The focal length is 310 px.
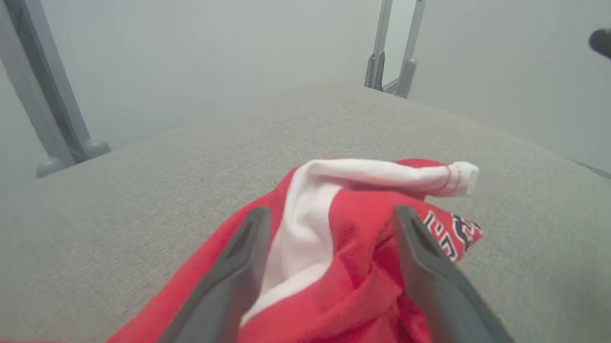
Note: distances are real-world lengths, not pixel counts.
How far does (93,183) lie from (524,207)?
427 mm

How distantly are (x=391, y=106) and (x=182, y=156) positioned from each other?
347mm

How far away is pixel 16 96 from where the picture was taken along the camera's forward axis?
48.8 centimetres

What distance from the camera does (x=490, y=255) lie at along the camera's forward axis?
0.834ft

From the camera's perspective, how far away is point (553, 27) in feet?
2.286

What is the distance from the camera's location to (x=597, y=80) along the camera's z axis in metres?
0.672

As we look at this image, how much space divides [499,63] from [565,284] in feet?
2.452

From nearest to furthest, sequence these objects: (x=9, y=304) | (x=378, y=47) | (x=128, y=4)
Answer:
(x=9, y=304), (x=128, y=4), (x=378, y=47)

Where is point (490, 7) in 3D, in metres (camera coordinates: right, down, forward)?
(0.467, -0.415, 0.765)

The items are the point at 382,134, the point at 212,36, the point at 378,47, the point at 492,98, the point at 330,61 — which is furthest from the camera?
the point at 378,47

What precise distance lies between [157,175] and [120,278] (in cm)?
12.3

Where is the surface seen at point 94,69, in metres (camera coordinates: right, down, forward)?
(-0.344, -0.167, 0.555)

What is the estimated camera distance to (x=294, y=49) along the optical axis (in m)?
0.877

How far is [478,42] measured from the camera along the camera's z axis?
820 millimetres

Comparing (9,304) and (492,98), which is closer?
(9,304)

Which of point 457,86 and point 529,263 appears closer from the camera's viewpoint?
point 529,263

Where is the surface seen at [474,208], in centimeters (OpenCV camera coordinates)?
(17.2, 3.8, 30.3)

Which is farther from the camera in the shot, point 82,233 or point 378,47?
point 378,47

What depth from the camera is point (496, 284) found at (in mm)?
228

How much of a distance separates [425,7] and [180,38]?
2.131 feet

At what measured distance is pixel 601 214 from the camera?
1.047ft

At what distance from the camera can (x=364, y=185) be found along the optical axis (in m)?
0.125

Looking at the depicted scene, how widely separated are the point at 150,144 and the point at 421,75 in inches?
34.75
